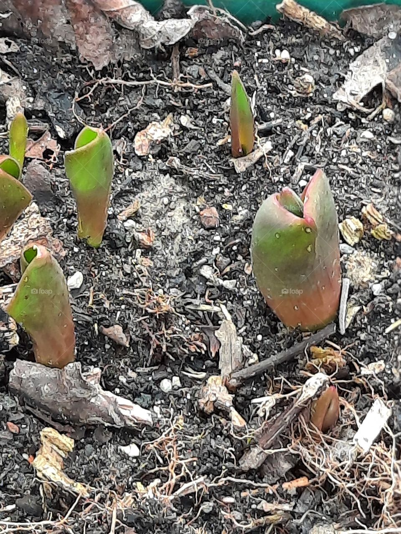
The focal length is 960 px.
What would you say the width of the tulip shoot at x=44, y=307 is? A rough figure will do. -> Something like 2 cm.
Compared to 1.4 cm, is the red-tinged tulip shoot at x=299, y=255 wider? (yes/no) -> yes
how big is the small twig at x=141, y=84 lengthwise
A rough figure will do. -> It's about 6 cm long.
Give an estimate of the overall length of the tulip shoot at x=44, y=307. A rough figure will do. -> Probably 4 cm.
Need to know how long the dried plant debris at x=74, y=395 is before moving on. A rough figure will do. -> About 5 cm, I think.
Distance of the tulip shoot at x=44, y=307 from the lens? A rough figure will do. -> Close to 32 cm.
Length of the red-tinged tulip shoot at x=299, y=255? A rough figure will do. -> Around 5 cm, longest side.
